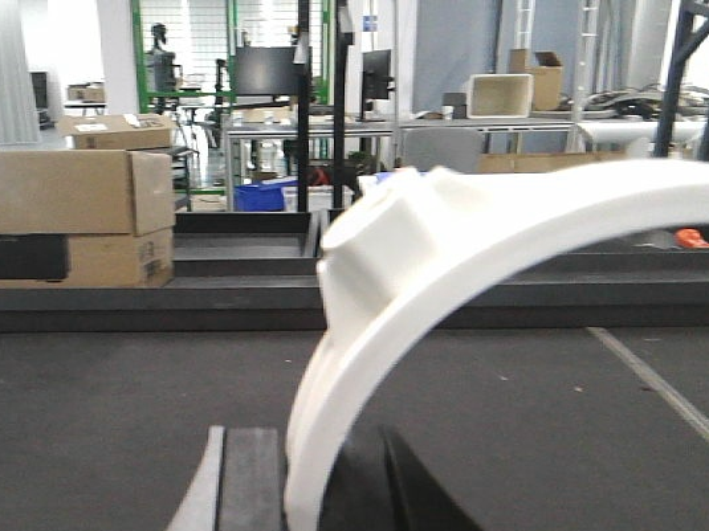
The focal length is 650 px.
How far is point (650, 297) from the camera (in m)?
1.019
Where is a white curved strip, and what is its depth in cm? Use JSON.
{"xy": [432, 239], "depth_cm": 8.2}
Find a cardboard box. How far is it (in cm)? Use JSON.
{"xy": [35, 191], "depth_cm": 102.2}
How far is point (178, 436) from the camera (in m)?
0.781
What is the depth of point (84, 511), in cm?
65.6
